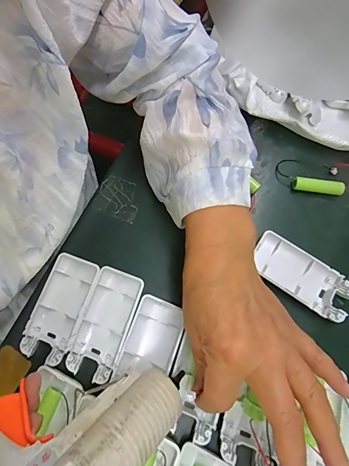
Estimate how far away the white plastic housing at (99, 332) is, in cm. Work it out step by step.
Edge pixels: (132, 275), (92, 382)
Physical size ≈ 10.8 cm
Apparent size = √((132 − 92)² + (382 − 275)²) = 114 px
Focal length ≈ 320 px
Distance = focal length × physical size / apparent size = 320 × 10.8 / 114 = 30.3 cm
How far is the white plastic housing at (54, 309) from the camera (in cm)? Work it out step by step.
Edge pixels: (72, 255), (29, 357)
Physical size ≈ 10.7 cm
Apparent size = √((72 − 29)² + (357 − 255)²) = 111 px
Distance = focal length × physical size / apparent size = 320 × 10.7 / 111 = 30.8 cm
